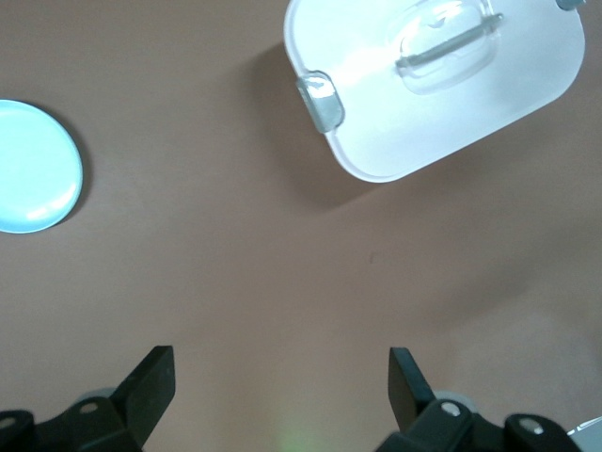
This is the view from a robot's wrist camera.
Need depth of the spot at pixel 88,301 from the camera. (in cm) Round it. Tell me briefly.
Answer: The distance between the lens and the spot at pixel 88,301 is 57 cm.
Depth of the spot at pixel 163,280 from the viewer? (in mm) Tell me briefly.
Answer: From where the picture was taken, the spot at pixel 163,280 is about 579 mm away.
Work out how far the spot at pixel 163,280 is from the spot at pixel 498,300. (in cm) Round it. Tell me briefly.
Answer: distance from the spot at pixel 163,280 to the spot at pixel 498,300 is roughly 58 cm
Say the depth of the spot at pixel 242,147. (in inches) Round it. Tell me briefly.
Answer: The z-distance from the camera to the spot at pixel 242,147 is 22 in.
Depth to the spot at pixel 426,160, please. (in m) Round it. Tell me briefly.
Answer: The z-distance from the camera to the spot at pixel 426,160 is 0.43 m.
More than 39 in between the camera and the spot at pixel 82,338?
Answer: no
